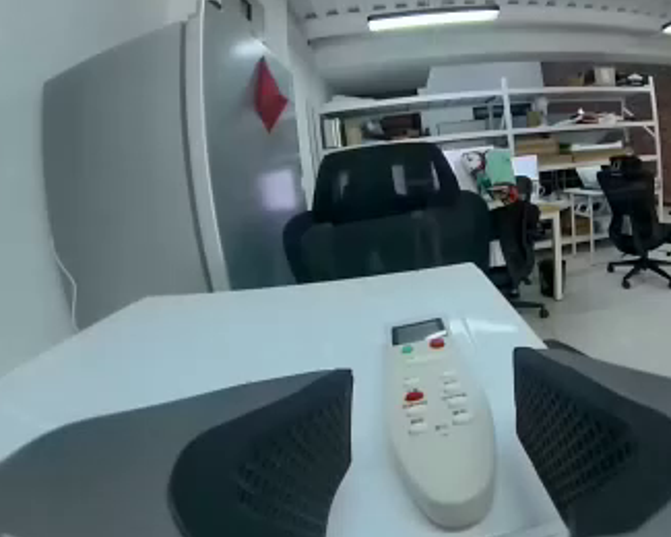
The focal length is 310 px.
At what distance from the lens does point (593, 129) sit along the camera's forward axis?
2368 mm

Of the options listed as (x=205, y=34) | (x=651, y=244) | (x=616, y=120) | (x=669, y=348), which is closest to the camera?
(x=205, y=34)

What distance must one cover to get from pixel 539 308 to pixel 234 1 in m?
2.653

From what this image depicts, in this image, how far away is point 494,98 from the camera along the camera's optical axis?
259.1 cm

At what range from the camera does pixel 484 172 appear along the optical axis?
4.522 ft

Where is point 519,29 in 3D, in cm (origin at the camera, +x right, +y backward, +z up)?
(198.7, -246.2, 276.2)

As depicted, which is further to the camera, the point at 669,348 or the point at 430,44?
the point at 430,44

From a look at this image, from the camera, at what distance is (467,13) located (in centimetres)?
182.7

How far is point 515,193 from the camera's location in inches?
54.03

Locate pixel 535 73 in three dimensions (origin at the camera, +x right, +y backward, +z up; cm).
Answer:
(261.3, -304.7, 264.3)

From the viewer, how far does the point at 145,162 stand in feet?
1.952

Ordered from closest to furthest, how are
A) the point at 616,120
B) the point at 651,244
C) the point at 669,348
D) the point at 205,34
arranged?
the point at 205,34, the point at 669,348, the point at 651,244, the point at 616,120

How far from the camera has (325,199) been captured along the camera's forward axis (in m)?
0.723

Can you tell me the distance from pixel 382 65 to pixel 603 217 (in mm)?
3110

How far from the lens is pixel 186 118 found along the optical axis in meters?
0.546

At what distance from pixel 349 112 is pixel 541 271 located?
8.466 ft

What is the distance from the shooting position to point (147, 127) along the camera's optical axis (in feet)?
1.881

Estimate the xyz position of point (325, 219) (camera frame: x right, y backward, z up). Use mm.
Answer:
(-27, -753, 115)

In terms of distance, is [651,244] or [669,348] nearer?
[669,348]

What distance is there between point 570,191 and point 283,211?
309.9 centimetres

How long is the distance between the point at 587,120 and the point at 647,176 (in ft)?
4.685

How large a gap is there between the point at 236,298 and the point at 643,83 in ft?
14.592
